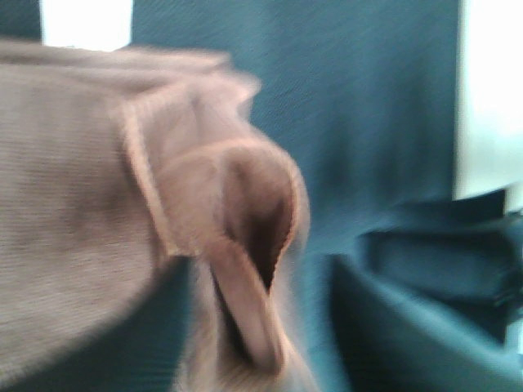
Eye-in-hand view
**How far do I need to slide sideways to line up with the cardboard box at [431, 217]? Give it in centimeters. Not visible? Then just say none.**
none

**Point to the towel, then give the depth in centimeters. Not visible? Then just say none.**
[82, 204], 15.6 centimeters

